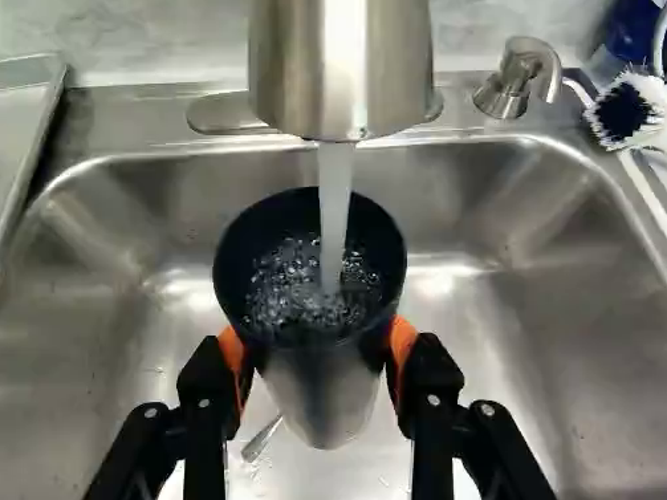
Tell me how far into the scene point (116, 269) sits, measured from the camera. ~35.6 cm
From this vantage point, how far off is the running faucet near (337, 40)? ~7.4 cm
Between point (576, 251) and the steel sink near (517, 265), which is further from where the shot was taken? the steel sink near (517, 265)
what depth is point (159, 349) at ~39.7 cm
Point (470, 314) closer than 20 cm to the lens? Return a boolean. false
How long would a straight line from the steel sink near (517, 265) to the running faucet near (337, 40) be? ~43.3 cm
